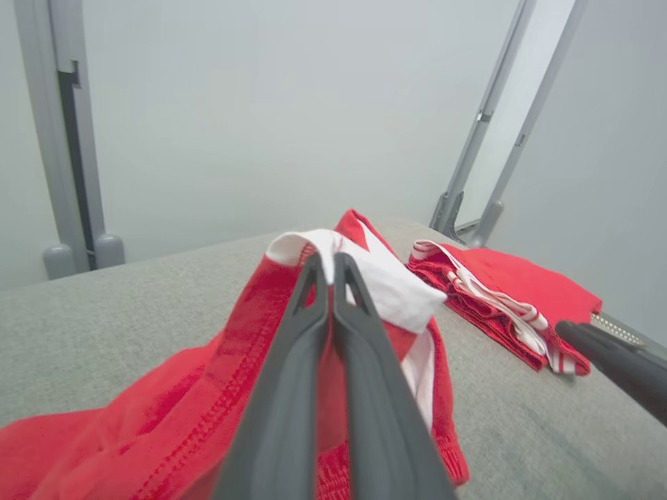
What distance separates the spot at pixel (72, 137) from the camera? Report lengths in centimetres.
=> 46.8 cm.
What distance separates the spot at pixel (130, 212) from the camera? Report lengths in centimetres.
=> 56.5 cm.
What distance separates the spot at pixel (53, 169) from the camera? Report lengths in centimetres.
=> 46.5 cm.
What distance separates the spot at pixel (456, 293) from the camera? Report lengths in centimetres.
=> 34.4 cm.
